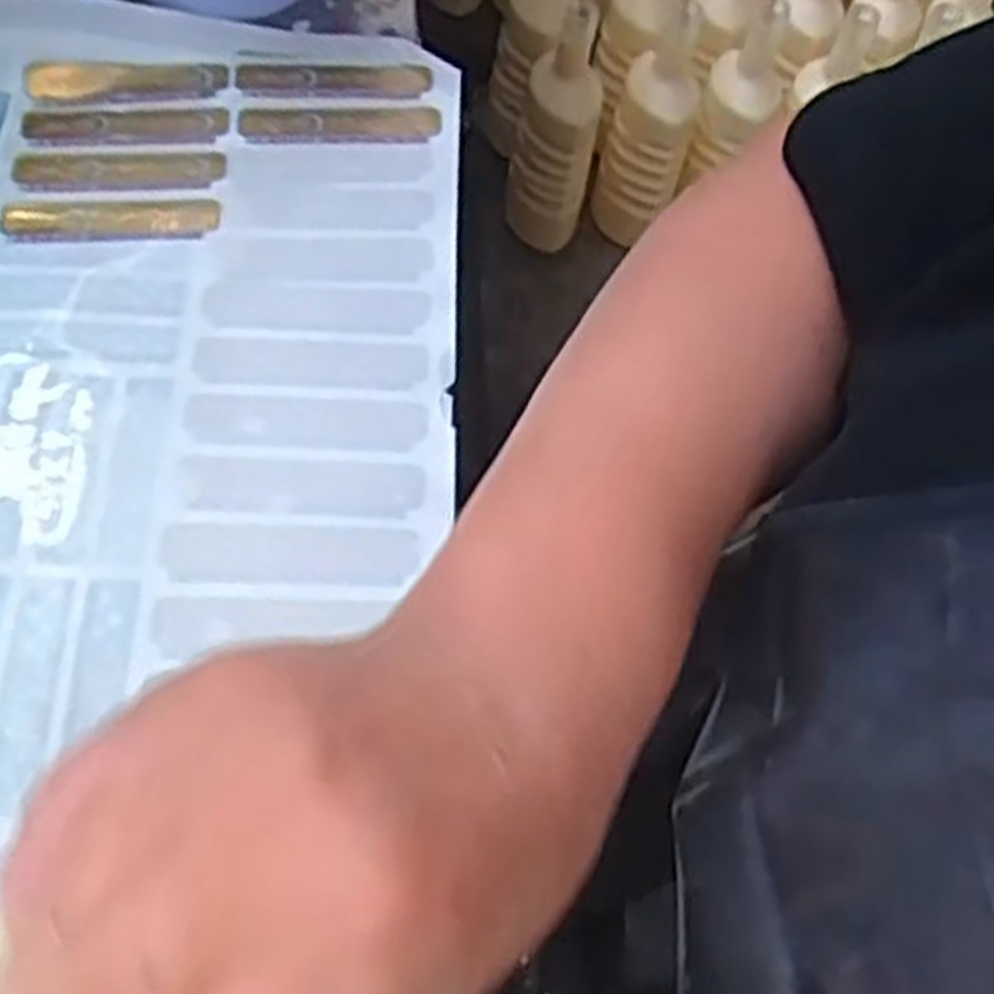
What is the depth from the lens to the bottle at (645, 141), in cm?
119.1
